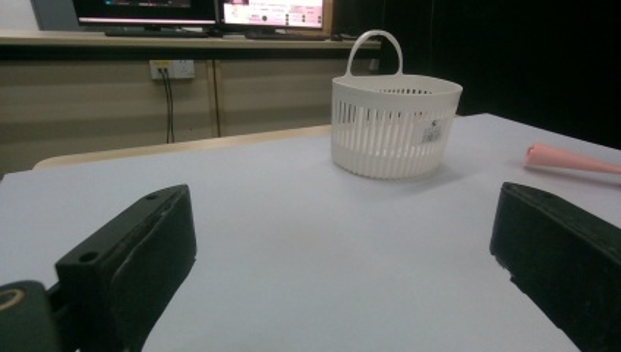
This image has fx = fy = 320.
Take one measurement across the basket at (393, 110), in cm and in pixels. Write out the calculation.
True size ≈ 14.0 cm
Edges: (332, 91), (450, 126)
Size in pixels = √((450 - 332)² + (126 - 91)²) = 123 px
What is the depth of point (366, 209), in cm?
30.9
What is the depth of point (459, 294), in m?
0.217
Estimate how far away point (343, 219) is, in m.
0.292
